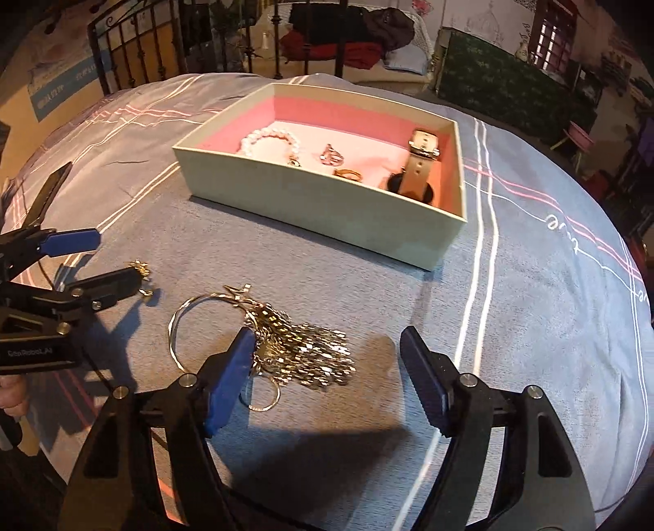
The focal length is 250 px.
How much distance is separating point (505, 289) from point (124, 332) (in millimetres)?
251

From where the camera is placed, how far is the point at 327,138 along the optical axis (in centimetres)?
23.5

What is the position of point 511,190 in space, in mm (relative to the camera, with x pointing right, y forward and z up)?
(198, 208, 78)

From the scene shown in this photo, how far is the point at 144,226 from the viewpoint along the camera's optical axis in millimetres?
163

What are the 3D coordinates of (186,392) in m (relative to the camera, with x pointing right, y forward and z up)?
(-0.045, 0.064, -0.042)

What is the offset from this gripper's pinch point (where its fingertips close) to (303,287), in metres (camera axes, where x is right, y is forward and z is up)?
(-0.014, 0.011, 0.023)

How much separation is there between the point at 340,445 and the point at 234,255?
0.12m

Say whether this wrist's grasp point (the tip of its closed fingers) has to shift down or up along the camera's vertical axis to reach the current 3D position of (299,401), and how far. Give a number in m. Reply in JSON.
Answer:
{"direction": "down", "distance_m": 0.028}

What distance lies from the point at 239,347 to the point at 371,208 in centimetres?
9.4

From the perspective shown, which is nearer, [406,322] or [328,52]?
[406,322]

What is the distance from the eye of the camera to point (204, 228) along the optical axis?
0.16 meters

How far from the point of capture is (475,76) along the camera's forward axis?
143.7 cm

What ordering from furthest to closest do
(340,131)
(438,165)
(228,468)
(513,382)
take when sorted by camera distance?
(340,131), (438,165), (513,382), (228,468)

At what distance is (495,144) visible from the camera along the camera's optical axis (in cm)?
26.3

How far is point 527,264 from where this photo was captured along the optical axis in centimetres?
15.5

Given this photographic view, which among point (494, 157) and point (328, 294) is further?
point (494, 157)

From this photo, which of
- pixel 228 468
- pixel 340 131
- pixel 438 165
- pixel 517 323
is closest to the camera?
pixel 228 468

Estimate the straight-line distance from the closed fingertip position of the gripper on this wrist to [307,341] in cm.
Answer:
1.3

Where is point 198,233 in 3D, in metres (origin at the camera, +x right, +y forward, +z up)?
(-0.089, 0.159, 0.021)

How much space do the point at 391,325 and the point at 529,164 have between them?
322 mm

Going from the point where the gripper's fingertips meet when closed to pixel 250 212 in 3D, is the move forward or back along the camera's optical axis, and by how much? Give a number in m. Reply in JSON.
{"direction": "forward", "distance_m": 0.042}

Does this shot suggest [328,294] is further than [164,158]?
No

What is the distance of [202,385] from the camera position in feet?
0.23

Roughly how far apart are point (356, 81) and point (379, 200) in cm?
133.9

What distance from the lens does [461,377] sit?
6.8cm

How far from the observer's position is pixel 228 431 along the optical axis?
0.09 metres

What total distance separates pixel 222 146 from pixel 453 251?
20.9cm
